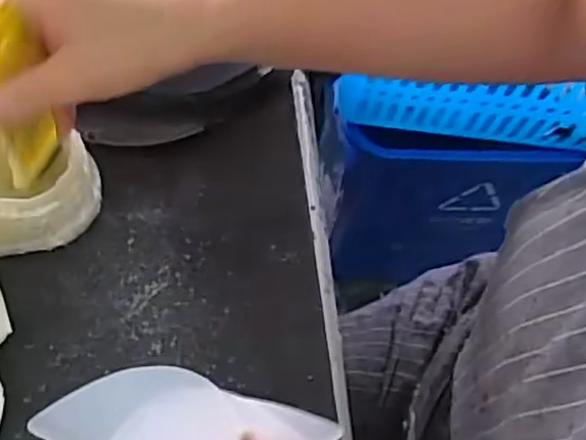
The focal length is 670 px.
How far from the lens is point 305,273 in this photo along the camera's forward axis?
41.4cm

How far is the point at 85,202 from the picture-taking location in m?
0.405

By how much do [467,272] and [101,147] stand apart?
0.285 metres

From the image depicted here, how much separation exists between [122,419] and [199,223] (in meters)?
0.135

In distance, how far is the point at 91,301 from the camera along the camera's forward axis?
0.394 metres

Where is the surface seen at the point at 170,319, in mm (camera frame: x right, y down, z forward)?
(-74, 60, 392)

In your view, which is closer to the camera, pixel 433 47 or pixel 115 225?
pixel 433 47

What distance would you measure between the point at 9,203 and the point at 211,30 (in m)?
0.152

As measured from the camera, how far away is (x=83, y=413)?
353mm

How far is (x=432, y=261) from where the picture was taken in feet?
3.969

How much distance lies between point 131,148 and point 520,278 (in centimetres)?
26.4

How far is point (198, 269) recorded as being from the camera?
0.411m

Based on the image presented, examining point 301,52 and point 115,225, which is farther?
point 115,225

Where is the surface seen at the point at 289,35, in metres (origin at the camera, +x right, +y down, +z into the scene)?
(-0.004, -0.087, 0.346)

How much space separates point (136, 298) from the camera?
0.397m

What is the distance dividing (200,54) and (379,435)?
282 millimetres

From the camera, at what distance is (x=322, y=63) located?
369mm

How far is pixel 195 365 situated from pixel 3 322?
0.117m

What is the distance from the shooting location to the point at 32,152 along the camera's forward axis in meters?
0.376

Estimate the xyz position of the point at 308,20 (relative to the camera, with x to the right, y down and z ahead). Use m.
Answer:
(0.004, -0.092, 0.344)
